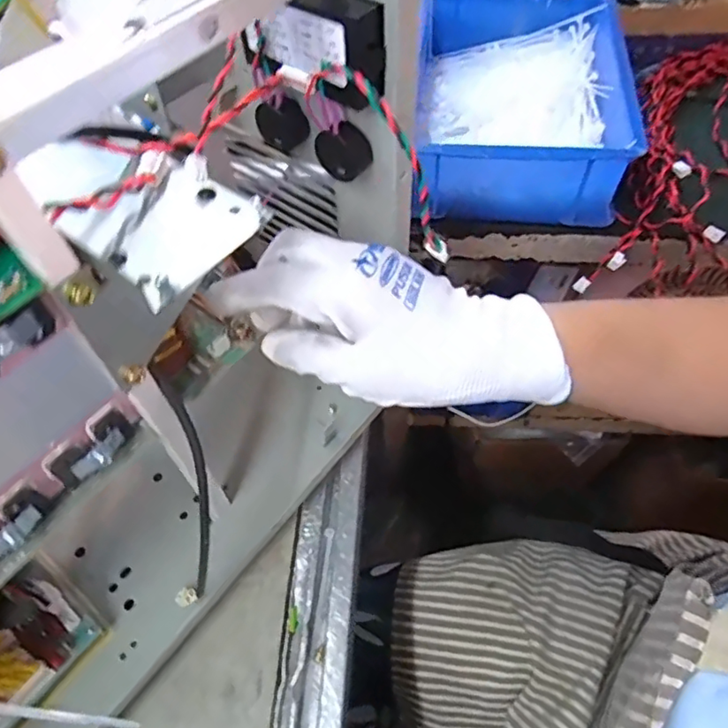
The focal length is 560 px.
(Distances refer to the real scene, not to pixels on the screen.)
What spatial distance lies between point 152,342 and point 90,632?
0.201 meters

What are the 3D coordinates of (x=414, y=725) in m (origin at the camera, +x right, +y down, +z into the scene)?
(0.046, 0.332, 0.523)

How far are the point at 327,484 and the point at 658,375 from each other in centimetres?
23.0

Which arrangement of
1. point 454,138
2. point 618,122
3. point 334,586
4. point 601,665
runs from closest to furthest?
1. point 334,586
2. point 601,665
3. point 618,122
4. point 454,138

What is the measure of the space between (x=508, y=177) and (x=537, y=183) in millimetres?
26

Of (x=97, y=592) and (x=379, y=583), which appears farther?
(x=379, y=583)

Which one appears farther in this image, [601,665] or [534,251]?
[534,251]

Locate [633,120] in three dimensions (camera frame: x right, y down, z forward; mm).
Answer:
(230, -208, 485)

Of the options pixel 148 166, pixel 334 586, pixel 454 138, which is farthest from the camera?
pixel 454 138

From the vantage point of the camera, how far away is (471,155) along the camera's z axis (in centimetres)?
46.7

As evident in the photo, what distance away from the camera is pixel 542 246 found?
0.538 metres

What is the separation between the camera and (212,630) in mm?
354

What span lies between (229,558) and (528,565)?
0.291 metres

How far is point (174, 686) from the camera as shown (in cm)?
33.9

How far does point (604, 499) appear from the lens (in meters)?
1.125

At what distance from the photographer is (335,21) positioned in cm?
22.1

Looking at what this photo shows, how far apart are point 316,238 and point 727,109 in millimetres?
608

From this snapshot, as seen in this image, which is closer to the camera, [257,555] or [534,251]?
[257,555]

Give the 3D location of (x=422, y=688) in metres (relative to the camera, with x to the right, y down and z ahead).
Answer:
(0.052, 0.290, 0.508)

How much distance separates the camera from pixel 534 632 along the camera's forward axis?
1.580 feet

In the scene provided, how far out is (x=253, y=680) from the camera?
34.4 centimetres

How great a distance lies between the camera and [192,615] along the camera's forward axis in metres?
0.351

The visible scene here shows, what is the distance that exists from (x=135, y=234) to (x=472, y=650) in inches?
17.62
